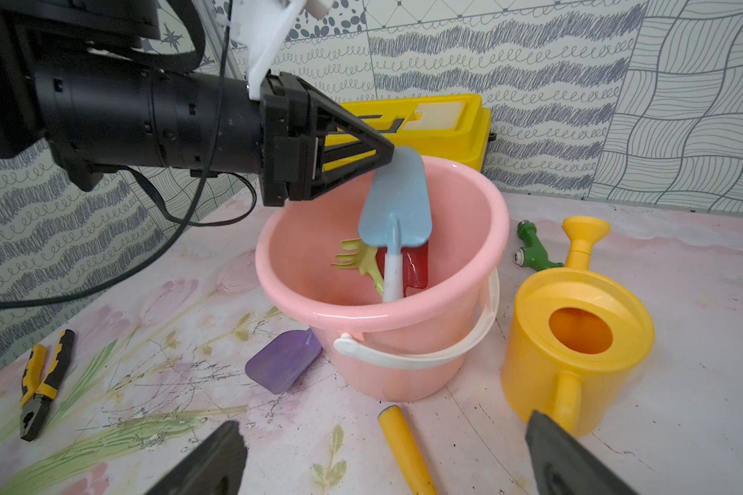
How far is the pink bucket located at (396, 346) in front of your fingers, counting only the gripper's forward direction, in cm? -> 10.5cm
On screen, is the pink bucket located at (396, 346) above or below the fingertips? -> above
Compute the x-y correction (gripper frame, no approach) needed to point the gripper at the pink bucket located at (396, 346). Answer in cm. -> 0.9cm to the right; 5.8cm down
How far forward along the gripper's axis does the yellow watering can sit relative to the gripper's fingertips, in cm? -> 13.7cm
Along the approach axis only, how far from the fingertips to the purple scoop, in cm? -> 22.0cm
